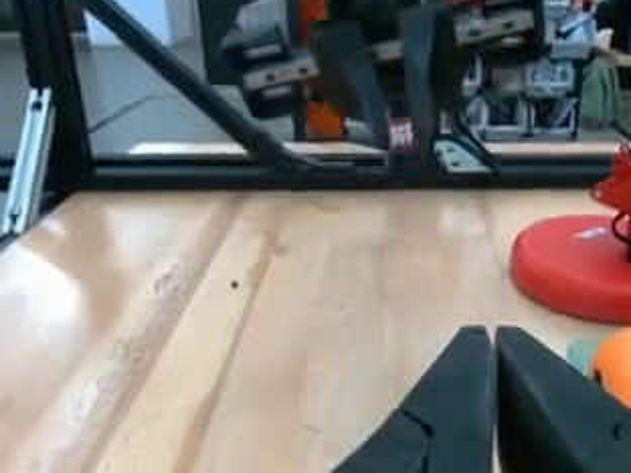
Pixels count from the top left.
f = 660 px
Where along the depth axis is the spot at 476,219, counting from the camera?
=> 602 millimetres
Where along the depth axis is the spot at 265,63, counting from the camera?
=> 382 millimetres
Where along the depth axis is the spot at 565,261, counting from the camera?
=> 458 millimetres
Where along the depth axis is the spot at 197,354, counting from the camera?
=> 429 millimetres
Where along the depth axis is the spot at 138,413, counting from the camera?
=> 381 millimetres
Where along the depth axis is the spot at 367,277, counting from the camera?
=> 508 millimetres
